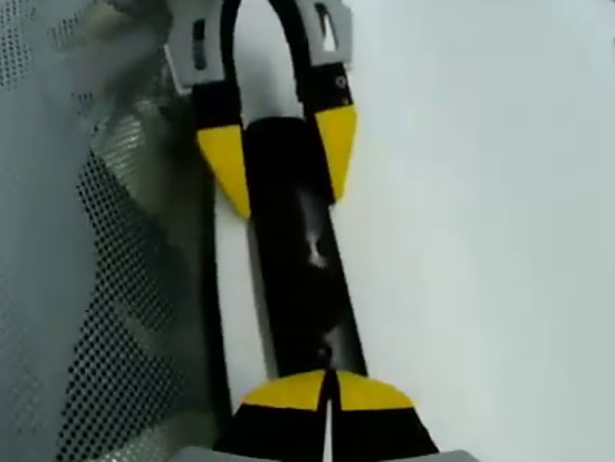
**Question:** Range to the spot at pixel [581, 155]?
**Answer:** 7.6 inches

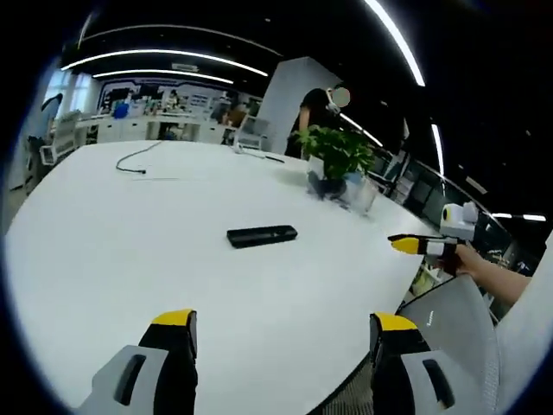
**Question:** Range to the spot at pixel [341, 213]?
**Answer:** 25.1 inches

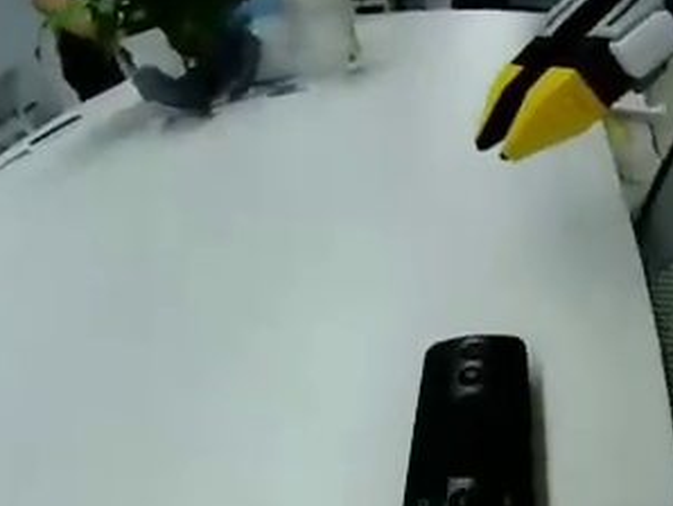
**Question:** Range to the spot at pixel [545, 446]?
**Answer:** 5.4 inches

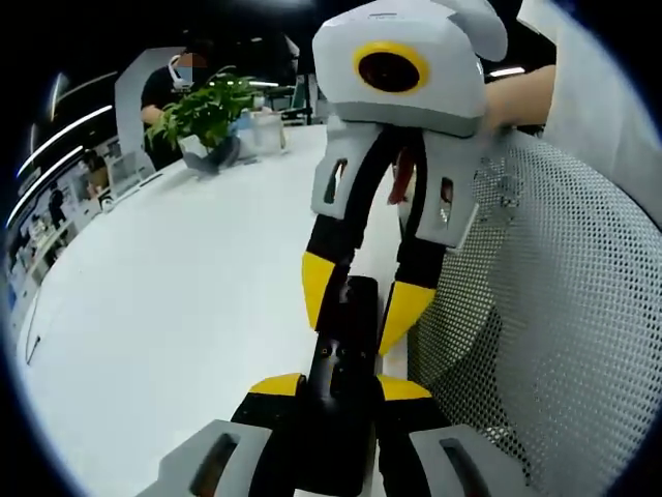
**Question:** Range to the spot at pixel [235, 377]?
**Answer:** 4.8 inches

